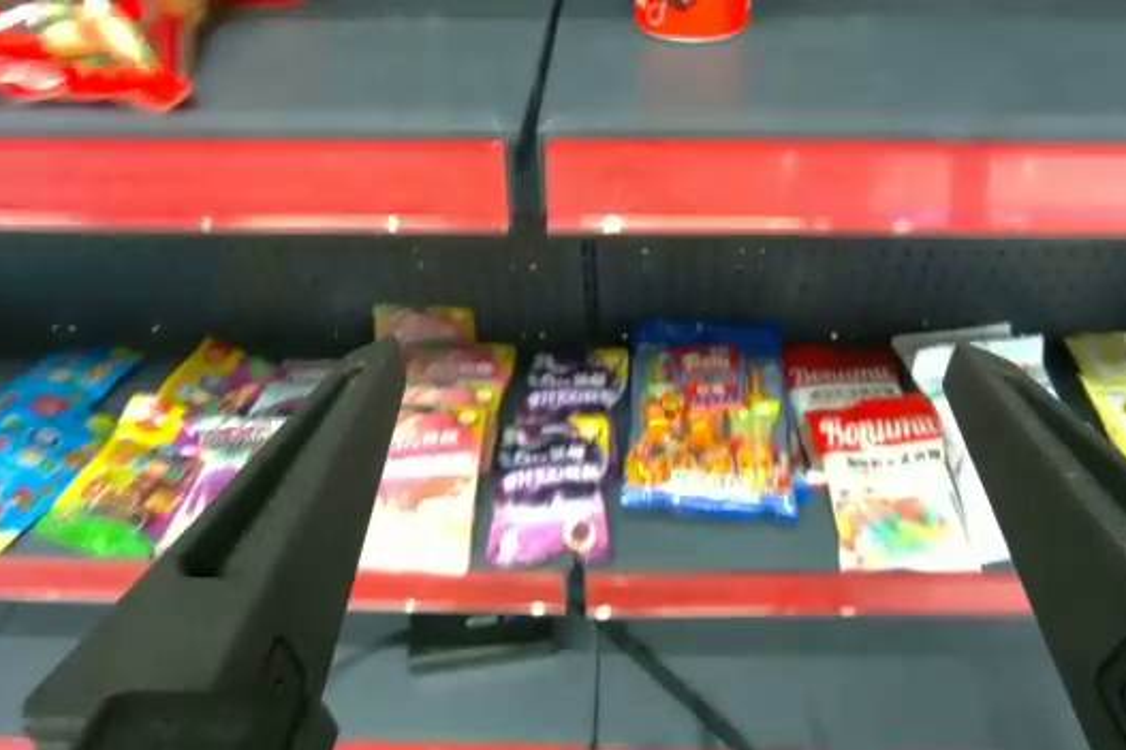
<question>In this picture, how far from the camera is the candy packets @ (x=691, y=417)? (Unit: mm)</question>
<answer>686 millimeters</answer>
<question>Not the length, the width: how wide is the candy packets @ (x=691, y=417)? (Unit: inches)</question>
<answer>6.2 inches</answer>
